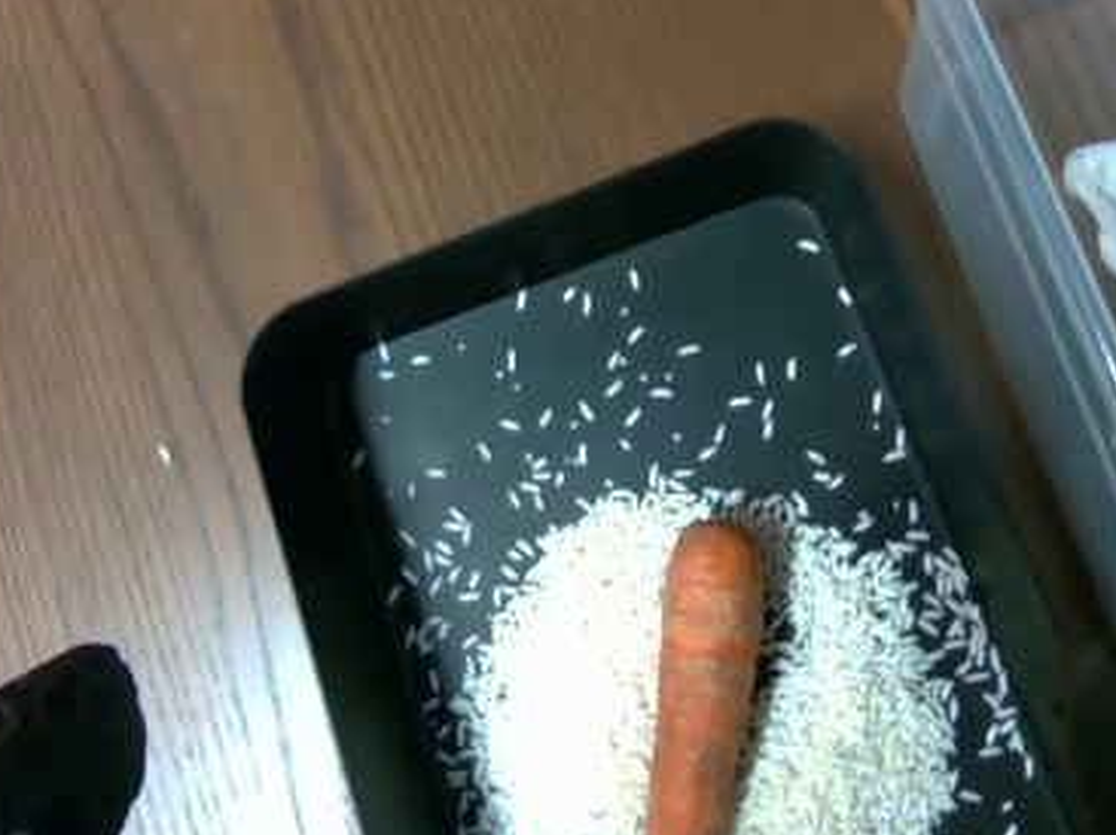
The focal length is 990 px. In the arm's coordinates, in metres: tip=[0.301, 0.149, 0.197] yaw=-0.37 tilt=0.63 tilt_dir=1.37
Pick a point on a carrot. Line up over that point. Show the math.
Carrot: at (715, 589)
Going straight down, the gripper lands at: (672, 577)
Error right in the image ≈ 0.012 m
Error up in the image ≈ -0.003 m
Image right, in the arm's axes = (cos(yaw), sin(yaw)) = (cos(-0.37), sin(-0.37)) = (0.932, -0.362)
Image up, in the arm's axes = (-sin(yaw), cos(yaw)) = (0.362, 0.932)
Move = error right × image right + error up × image up = 0.012 × (0.932, -0.362) + (-0.003) × (0.362, 0.932) = (0.010, -0.007) m
Target = tip + move = (0.301, 0.149) + (0.010, -0.007) = (0.311, 0.142) m
Length of the move = √(0.010² + (-0.007)²) = 0.012 m
Lined up to begin with (within 0.02 m)? 0.012 < 0.02, so yes
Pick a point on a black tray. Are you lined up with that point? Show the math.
Black tray: at (742, 227)
Going straight down, the gripper lands at: (672, 577)
Error right in the image ≈ 0.022 m
Error up in the image ≈ 0.105 m
Image right, in the arm's axes = (cos(yaw), sin(yaw)) = (cos(-0.37), sin(-0.37)) = (0.932, -0.362)
Image up, in the arm's axes = (-sin(yaw), cos(yaw)) = (0.362, 0.932)
Move = error right × image right + error up × image up = 0.022 × (0.932, -0.362) + 0.105 × (0.362, 0.932) = (0.059, 0.090) m
Target = tip + move = (0.301, 0.149) + (0.059, 0.090) = (0.360, 0.239) m
Length of the move = √(0.059² + 0.090²) = 0.108 m
Lined up (within 0.02 m)? 0.108 ≥ 0.02, so no
